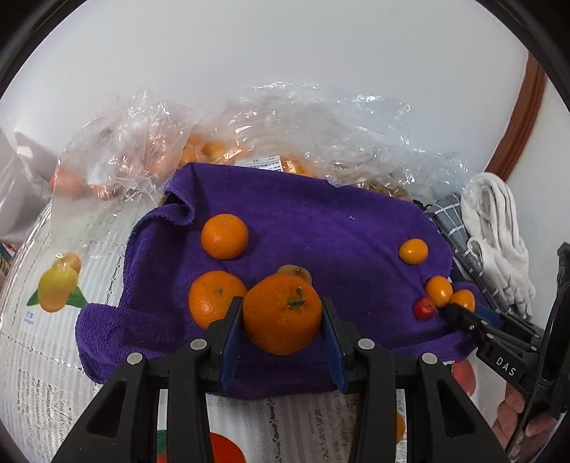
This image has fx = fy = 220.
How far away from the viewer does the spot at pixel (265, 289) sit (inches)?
4.1 in or so.
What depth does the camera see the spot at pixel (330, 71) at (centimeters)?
24.1 cm, roughly.
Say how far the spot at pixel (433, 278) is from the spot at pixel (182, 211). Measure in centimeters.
Just about 26.5 cm.
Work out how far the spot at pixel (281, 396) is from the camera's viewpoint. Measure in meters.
It's about 0.118 m away.
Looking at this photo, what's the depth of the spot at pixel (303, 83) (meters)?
Its depth is about 0.251 m.
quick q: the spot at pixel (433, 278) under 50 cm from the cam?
yes
